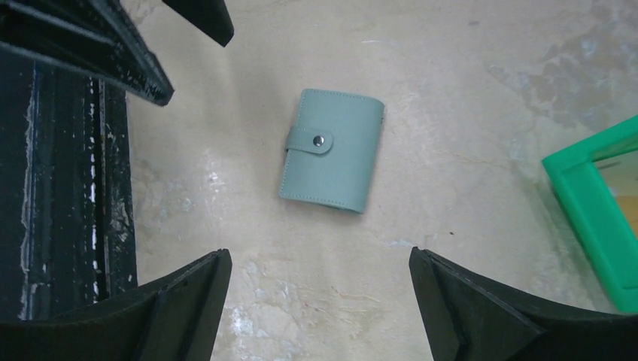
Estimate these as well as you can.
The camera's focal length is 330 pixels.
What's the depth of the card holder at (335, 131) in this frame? 28.4 cm
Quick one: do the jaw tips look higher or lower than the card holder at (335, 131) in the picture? Lower
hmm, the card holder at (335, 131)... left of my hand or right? Right
